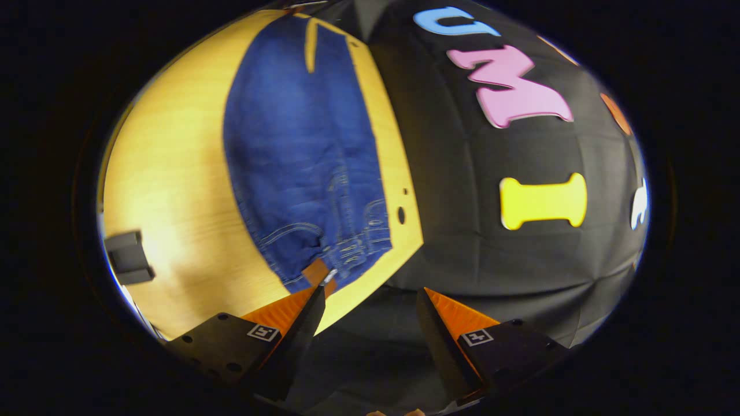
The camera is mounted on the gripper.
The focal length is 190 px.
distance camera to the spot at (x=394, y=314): 56.1 cm
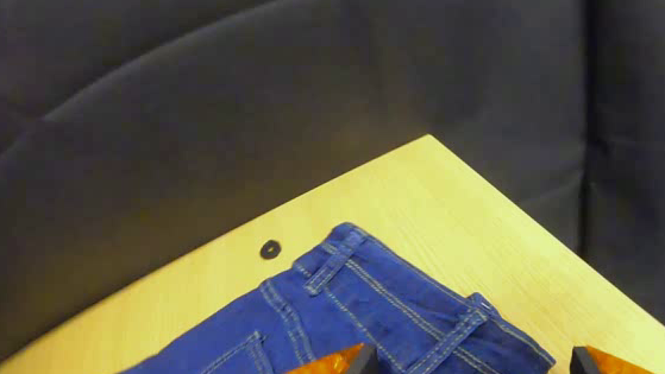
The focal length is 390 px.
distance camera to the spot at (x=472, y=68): 35.6 cm
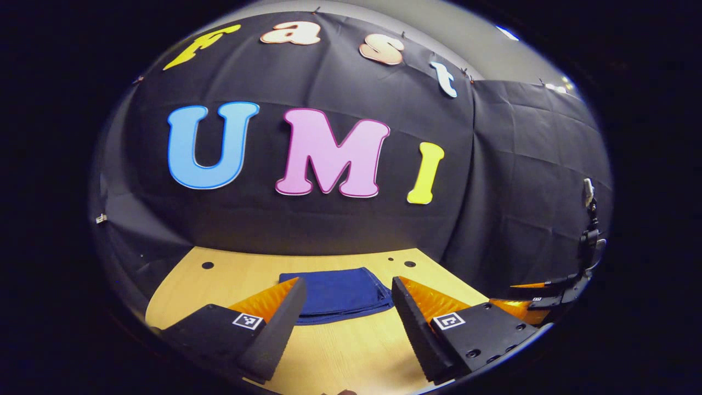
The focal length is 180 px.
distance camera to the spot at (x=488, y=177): 67.4 cm
